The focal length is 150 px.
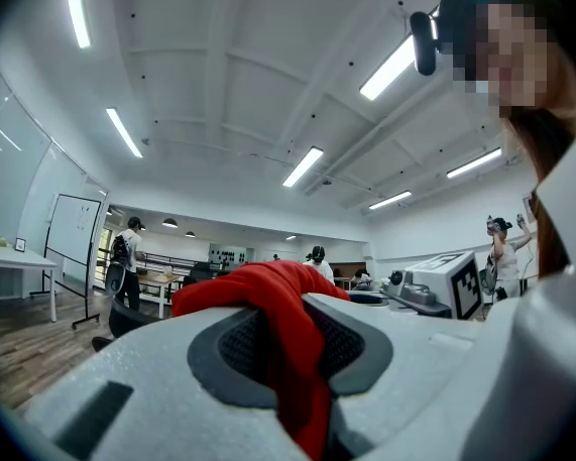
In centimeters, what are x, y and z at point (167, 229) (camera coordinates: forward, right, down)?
(588.7, -546.5, 1.8)

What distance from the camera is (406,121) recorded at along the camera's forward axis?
1.857 meters

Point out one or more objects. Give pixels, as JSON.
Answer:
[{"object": "red cloth", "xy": [293, 343]}]

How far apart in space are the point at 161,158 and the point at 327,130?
4.452 metres

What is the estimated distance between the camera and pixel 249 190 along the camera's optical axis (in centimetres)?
422.5

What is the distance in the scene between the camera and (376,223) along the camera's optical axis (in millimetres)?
5573

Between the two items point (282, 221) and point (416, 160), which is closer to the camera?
point (416, 160)

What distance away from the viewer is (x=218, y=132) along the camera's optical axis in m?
2.795

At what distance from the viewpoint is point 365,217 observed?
590.2 cm

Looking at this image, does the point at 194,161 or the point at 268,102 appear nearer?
the point at 268,102

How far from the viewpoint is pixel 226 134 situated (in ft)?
9.643

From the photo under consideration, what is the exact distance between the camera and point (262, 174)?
4408 millimetres

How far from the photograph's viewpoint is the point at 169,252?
593.6 centimetres

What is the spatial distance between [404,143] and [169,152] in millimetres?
5783

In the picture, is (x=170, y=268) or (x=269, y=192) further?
(x=269, y=192)

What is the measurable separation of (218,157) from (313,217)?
3386 millimetres

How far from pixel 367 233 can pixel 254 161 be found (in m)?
4.982

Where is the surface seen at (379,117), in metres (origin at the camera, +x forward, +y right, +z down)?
(2.106, 1.682, -2.031)
